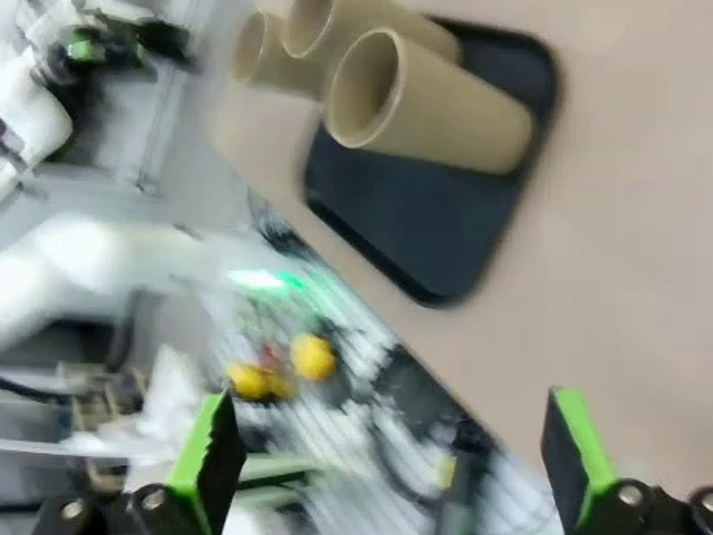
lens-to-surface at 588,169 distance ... 16 inches
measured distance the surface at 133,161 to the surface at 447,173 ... 160 inches
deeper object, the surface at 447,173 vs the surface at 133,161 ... the surface at 133,161
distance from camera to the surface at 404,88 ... 14 inches
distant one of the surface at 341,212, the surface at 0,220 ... the surface at 0,220
